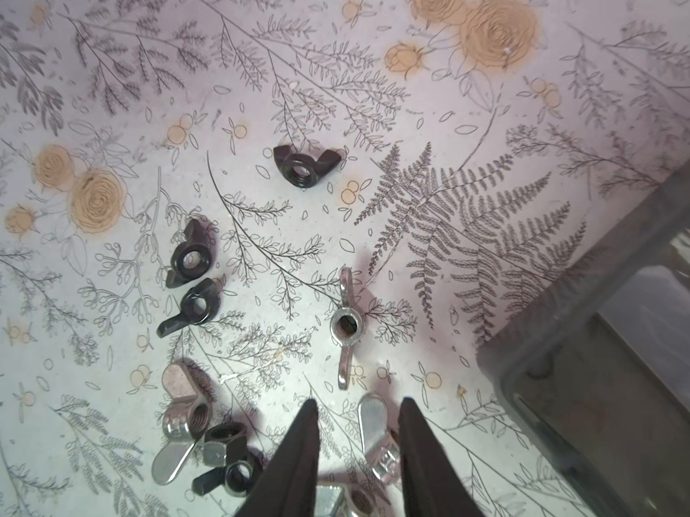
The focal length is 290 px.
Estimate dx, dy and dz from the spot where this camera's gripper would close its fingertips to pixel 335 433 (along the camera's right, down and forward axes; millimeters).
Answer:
(-8, 42, 67)

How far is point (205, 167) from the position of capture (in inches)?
7.28

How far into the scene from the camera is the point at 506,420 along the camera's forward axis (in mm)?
149

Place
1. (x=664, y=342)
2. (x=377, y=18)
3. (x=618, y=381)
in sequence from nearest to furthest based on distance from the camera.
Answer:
(x=664, y=342)
(x=618, y=381)
(x=377, y=18)

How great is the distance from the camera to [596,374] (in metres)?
0.142

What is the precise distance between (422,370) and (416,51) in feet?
0.570

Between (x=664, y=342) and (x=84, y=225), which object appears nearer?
(x=664, y=342)

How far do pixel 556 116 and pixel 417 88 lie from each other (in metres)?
0.079

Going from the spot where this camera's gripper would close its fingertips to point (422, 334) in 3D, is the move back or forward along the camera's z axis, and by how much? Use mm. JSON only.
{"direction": "forward", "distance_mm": 63}

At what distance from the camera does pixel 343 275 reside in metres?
0.163

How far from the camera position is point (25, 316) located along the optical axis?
0.197m

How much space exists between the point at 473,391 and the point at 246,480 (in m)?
0.132

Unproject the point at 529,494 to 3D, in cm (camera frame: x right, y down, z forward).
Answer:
(9.4, 11.2, 14.6)

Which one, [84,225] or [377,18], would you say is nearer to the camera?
[377,18]

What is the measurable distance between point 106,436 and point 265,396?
0.101 metres

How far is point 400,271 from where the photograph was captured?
0.163 m

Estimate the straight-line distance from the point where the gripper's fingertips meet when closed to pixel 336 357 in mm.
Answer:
70

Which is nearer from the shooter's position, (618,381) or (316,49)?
(618,381)

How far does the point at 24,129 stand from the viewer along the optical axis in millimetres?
206

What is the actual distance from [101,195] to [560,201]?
27.7cm

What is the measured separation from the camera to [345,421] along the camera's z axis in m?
0.162

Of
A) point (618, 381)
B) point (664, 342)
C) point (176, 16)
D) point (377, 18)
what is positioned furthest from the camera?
point (176, 16)

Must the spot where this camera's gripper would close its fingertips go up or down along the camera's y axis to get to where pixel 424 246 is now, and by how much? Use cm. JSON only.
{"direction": "up", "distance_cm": 5.5}

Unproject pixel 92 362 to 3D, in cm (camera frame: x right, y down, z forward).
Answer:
(-15.5, 5.9, 18.8)

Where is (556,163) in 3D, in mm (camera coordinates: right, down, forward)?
(117, -49, 153)

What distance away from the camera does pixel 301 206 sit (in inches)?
6.85

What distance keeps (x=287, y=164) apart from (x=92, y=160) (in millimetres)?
140
